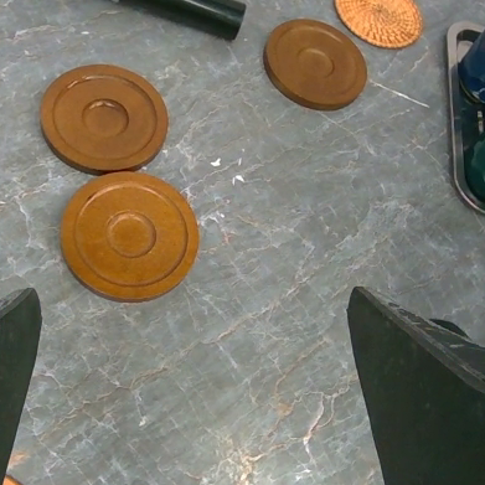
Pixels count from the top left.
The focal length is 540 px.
What gripper opening do I need for the dark brown coaster @ (314,58)? It measures about 4.3 inches.
Please tell me the depth of the grooved brown wooden coaster @ (376,9) as seen from the camera. The grooved brown wooden coaster @ (376,9) sits about 23.9 inches away.
